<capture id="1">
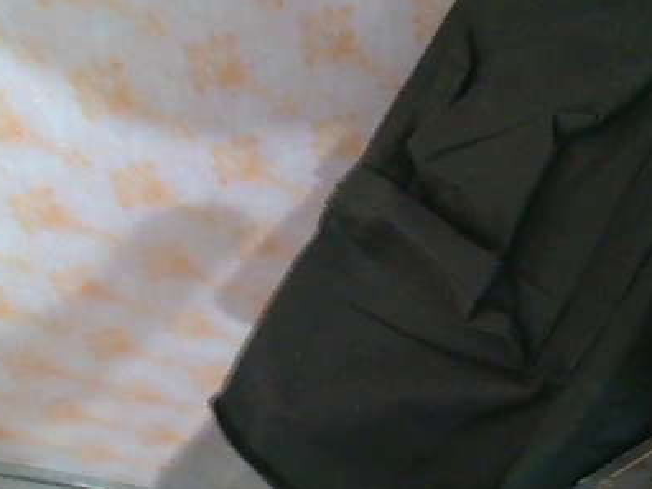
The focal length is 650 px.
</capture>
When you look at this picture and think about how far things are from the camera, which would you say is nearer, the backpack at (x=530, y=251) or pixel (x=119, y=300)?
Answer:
the backpack at (x=530, y=251)
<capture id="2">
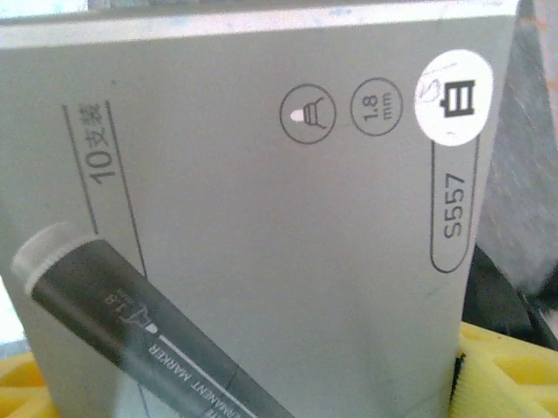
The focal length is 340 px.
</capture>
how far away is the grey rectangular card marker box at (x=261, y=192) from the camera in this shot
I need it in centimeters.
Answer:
4.9 cm
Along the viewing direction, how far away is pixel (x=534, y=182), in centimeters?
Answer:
43.3 cm
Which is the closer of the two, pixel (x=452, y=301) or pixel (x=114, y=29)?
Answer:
pixel (x=114, y=29)
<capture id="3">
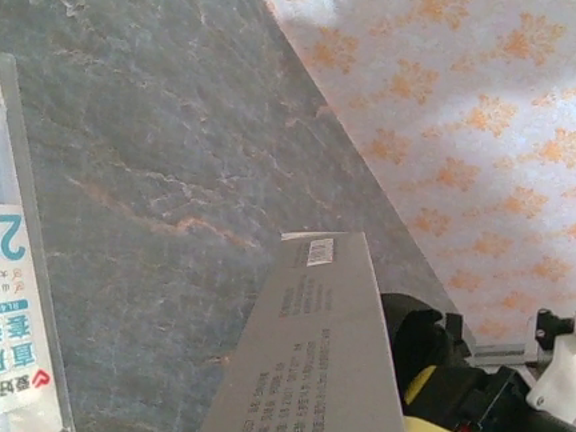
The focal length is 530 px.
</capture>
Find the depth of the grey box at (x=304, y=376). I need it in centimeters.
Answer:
9.2 cm
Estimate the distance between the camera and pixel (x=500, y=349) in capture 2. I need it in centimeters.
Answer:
7.1 cm
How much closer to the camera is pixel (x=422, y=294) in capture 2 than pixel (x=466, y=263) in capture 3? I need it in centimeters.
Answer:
72.3 cm
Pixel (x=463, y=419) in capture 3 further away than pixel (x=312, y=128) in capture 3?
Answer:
no
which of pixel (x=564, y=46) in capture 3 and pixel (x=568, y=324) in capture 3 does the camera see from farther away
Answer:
pixel (x=564, y=46) in capture 3
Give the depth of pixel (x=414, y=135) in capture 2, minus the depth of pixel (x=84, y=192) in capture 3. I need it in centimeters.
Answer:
-28.5 cm
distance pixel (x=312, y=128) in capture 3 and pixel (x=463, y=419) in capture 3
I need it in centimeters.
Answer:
36.2 cm
